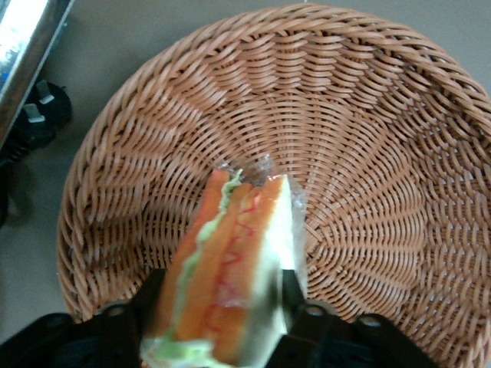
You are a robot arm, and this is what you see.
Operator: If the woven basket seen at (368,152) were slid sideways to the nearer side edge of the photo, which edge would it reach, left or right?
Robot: right
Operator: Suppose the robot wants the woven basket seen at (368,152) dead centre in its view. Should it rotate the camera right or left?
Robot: right
